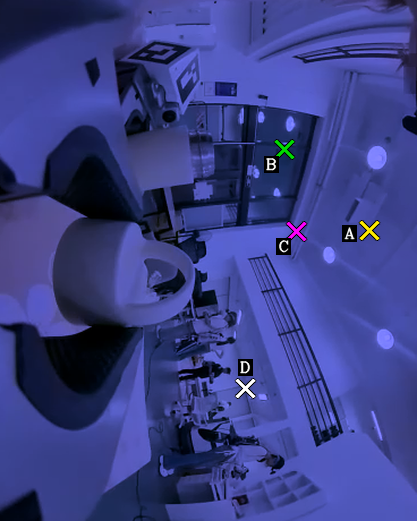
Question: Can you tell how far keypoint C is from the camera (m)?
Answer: 5.93 m

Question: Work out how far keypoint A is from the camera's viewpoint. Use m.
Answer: 3.42 m

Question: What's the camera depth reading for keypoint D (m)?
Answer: 5.99 m

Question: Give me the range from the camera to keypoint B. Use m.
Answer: 4.15 m

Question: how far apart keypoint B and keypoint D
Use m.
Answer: 8.81 m

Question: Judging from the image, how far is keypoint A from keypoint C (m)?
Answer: 2.71 m

